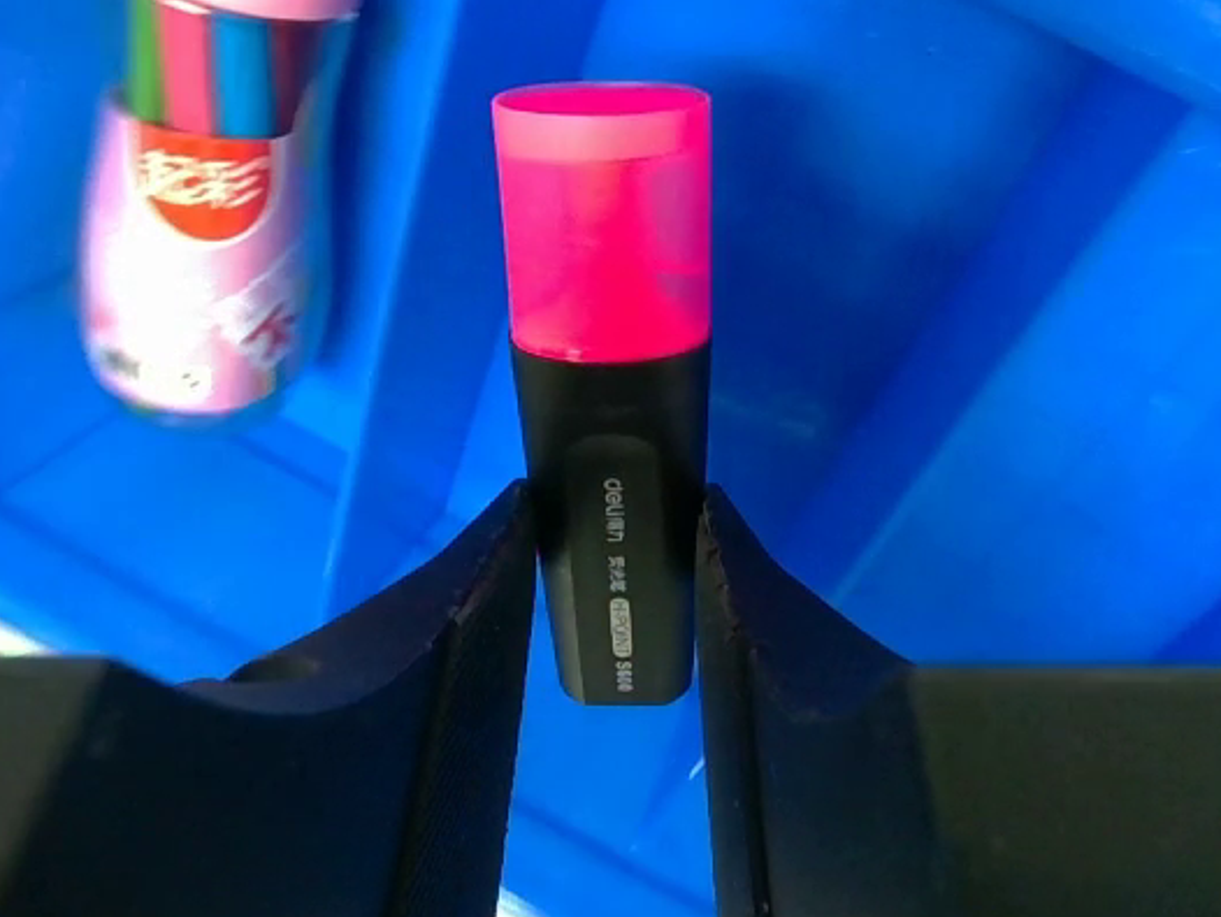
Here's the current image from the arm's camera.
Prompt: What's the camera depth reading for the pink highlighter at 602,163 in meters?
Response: Around 0.103m.

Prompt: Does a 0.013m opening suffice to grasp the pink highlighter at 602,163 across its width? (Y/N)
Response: N.

